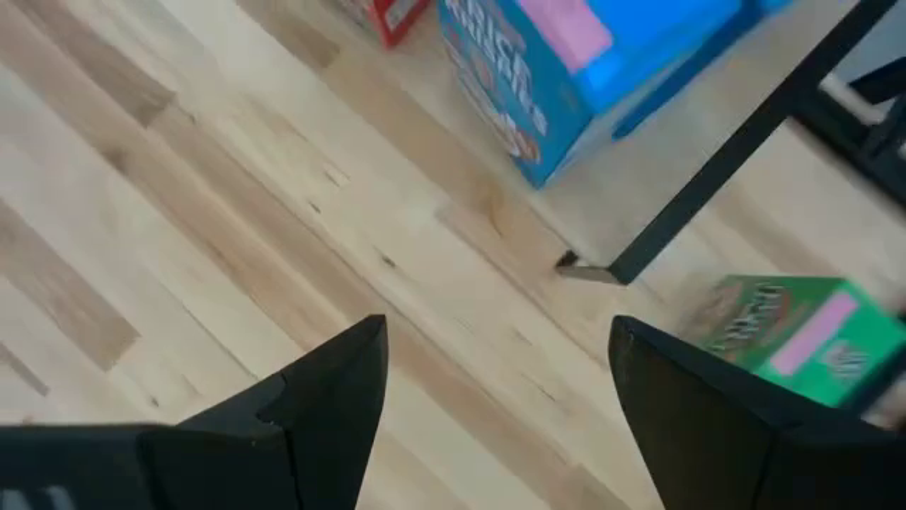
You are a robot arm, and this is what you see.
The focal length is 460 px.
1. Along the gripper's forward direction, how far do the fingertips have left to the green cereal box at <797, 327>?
Estimated 120 mm.
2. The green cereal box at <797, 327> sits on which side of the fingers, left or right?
Right, no doubt.
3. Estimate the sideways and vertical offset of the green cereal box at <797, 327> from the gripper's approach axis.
Go 171 mm to the right and 65 mm down.
